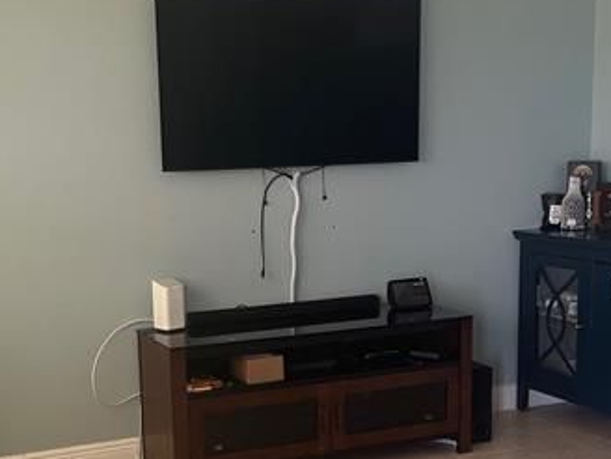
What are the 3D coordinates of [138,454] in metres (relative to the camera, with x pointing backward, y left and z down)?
(-4.08, 0.69, 0.93)

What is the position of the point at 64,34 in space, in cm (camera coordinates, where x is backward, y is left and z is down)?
(-383, 91, -73)

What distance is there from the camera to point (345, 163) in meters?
4.35

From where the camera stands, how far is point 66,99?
3846 mm

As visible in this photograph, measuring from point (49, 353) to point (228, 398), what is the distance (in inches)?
29.1

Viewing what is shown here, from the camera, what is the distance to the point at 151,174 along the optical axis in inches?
158

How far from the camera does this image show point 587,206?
476cm

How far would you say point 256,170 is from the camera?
421cm

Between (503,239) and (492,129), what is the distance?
1.70ft

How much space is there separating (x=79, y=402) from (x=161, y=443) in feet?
1.30

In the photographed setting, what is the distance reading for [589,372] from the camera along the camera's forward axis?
14.5 ft

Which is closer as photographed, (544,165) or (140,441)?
(140,441)

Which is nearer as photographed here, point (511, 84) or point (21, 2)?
point (21, 2)

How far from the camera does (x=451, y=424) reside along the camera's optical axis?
166 inches

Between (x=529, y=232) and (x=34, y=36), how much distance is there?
7.77 ft

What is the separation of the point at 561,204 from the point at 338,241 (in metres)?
1.11

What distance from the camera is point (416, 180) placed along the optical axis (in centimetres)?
457

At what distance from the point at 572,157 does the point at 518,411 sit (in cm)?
125

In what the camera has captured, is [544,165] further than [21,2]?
Yes

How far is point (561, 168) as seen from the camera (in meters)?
4.93

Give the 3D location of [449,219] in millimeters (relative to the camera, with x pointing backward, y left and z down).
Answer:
(-4670, -659, -42)
